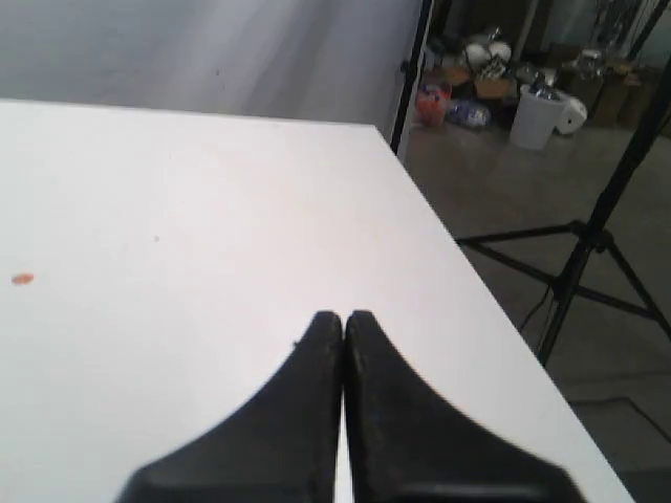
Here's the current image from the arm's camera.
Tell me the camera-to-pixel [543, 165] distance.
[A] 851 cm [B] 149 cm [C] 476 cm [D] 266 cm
[D] 266 cm
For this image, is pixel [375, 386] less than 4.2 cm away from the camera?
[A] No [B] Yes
[A] No
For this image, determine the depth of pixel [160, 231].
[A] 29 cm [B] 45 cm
[B] 45 cm
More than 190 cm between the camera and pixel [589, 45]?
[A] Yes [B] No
[A] Yes
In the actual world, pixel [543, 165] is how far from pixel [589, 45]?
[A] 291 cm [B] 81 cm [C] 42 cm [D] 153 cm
[D] 153 cm
